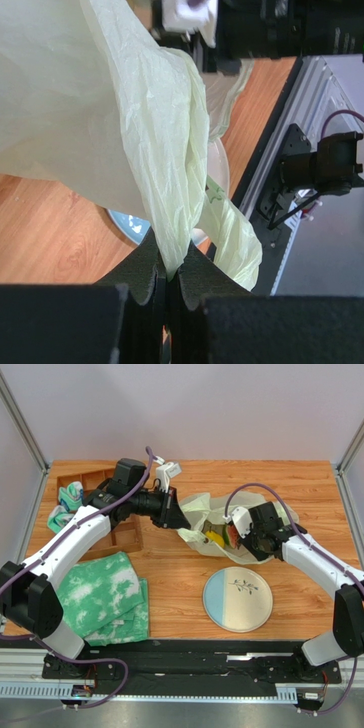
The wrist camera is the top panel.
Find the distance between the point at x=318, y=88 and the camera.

The point at x=318, y=88 sits about 71.0 centimeters away.

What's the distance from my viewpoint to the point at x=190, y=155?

Somewhere near 11.0 centimeters.

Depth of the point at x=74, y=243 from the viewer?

I'd estimate 35.6 centimeters.

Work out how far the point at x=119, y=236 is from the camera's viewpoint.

Around 39.0 centimeters.

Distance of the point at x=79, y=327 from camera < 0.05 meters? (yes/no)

Yes.

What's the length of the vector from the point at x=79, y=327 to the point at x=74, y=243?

34.7 centimeters or so.

